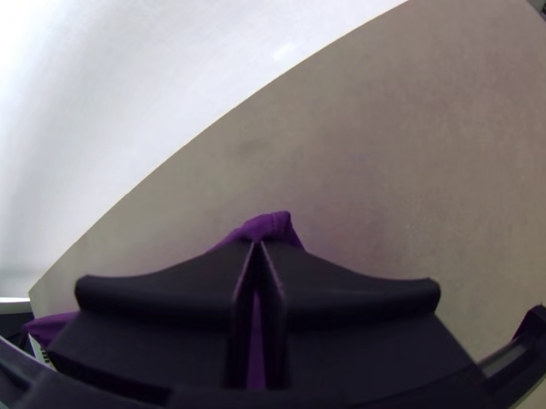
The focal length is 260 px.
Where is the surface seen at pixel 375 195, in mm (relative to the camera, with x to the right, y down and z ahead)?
(67, -4, 162)

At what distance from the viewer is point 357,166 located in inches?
6.58

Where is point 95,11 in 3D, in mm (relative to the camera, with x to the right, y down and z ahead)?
(-142, -150, 128)

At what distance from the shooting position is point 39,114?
17.9cm

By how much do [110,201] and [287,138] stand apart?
0.336m

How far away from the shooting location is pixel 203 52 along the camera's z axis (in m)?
0.226

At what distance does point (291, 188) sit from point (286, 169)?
0.015 meters

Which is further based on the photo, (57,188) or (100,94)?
(57,188)

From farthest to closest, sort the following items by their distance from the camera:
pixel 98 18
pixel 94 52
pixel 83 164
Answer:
pixel 83 164
pixel 94 52
pixel 98 18

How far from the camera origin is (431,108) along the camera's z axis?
14.5cm

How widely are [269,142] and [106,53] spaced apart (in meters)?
0.174

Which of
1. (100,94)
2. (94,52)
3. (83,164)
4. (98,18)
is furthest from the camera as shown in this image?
(83,164)

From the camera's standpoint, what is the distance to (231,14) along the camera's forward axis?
0.637 ft

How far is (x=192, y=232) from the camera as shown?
0.724 ft

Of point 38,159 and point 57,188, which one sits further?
point 57,188

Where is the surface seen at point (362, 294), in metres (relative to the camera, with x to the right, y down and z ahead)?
(0.015, 0.016, 0.041)

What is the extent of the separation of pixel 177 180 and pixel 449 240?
0.226 m

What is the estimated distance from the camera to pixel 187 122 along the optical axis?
11.80 inches

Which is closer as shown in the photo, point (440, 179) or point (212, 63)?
point (440, 179)

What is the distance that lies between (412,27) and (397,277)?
185mm

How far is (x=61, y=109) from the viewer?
195 mm

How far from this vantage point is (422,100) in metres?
0.147

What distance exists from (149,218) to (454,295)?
273 millimetres
